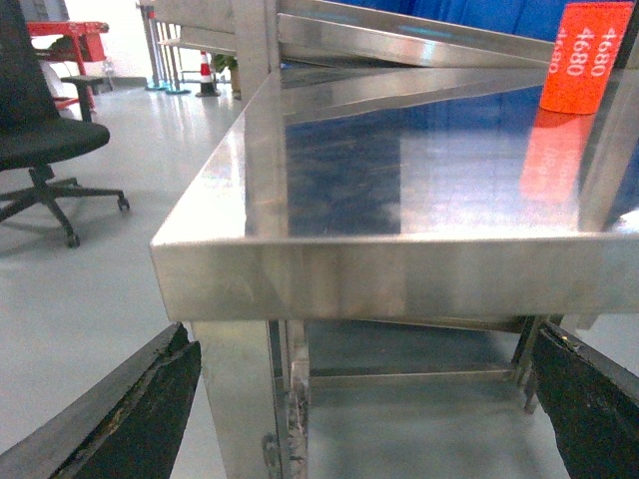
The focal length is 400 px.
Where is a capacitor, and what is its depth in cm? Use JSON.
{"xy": [589, 55], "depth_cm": 33.0}
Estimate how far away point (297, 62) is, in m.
0.694
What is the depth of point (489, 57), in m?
0.667
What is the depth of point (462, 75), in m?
0.580
